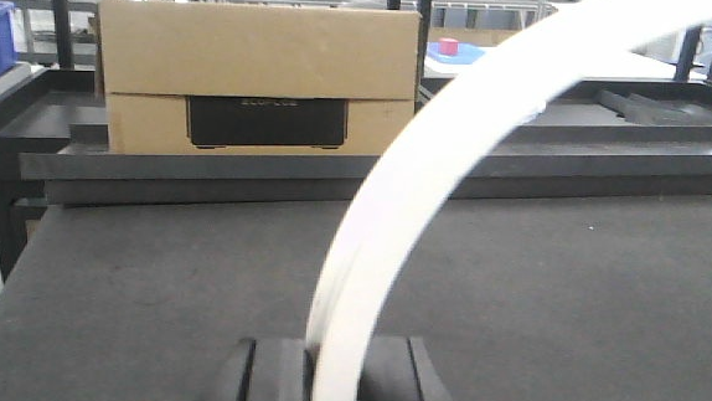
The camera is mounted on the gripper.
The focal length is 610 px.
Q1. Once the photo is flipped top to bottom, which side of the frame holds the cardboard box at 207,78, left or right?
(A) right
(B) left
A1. (B)

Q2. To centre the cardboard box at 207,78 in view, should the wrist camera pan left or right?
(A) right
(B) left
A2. (B)

